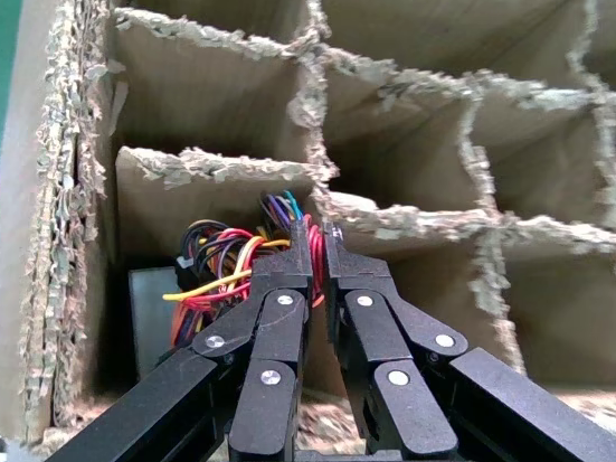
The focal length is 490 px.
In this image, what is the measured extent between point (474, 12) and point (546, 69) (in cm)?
6.3

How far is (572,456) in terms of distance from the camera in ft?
0.241

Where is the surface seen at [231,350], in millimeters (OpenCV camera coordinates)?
(-15, 24, 97)

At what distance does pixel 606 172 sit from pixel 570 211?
31 millimetres

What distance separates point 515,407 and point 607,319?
264mm

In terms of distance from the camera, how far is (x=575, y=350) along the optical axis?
321mm

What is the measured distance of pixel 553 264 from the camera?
31.4cm

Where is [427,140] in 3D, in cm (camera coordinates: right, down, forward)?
(7.1, -5.4, 29.6)

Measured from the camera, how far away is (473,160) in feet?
0.893

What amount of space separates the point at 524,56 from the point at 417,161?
11.3 centimetres

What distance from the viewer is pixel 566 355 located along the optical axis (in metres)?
0.327

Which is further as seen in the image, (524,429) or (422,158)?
(422,158)

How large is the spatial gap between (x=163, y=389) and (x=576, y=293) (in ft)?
0.997

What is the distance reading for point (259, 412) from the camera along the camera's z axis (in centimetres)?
8.0

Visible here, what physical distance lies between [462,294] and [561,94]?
0.444ft

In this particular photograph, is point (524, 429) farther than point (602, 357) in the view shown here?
No

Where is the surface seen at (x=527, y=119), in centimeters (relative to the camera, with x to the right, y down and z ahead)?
(13.2, -6.8, 30.2)

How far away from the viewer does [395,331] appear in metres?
0.103

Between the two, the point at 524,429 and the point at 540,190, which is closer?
the point at 524,429

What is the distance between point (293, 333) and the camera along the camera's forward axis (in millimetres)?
102

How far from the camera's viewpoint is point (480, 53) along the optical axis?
342mm
